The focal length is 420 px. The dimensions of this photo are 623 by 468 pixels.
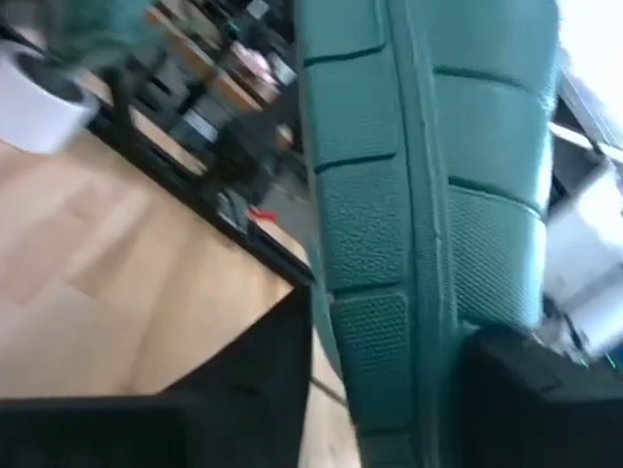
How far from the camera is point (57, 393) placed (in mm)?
320

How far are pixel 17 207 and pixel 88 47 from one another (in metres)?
0.175

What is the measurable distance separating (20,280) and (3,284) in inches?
0.55

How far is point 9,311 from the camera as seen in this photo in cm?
33.9

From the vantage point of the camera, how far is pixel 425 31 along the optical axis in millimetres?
82

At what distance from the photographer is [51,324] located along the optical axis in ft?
1.167

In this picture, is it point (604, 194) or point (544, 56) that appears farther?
point (604, 194)

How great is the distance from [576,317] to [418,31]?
4945 millimetres

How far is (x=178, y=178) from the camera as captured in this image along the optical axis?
0.666 metres

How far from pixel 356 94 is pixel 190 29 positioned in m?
1.770

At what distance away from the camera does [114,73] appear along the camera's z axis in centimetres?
56.8

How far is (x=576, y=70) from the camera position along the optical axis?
3849mm

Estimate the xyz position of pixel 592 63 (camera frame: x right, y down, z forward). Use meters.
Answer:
(2.554, -1.551, 3.639)

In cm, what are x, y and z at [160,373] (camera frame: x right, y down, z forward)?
(-14.0, 13.0, 40.3)

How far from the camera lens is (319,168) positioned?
8.4 cm

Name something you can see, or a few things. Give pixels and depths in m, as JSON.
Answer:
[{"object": "ribbed sole", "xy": [425, 195], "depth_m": 0.080}]

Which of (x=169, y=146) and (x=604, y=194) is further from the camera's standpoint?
(x=604, y=194)

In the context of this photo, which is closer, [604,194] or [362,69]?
[362,69]
